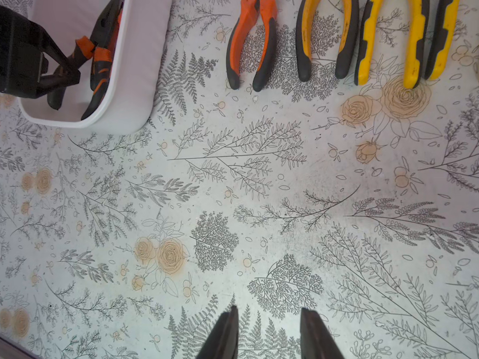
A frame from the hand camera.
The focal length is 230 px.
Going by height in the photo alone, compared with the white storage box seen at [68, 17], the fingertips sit lower.
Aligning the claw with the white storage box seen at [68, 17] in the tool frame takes 26.5 cm to the left and 15.3 cm up.
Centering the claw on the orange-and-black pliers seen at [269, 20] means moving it 0.1 cm to the right and 13.7 cm up.
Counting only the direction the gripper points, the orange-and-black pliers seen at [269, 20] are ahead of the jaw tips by 22.5 cm.
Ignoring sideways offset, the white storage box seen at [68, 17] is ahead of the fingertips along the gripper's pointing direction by 30.0 cm.
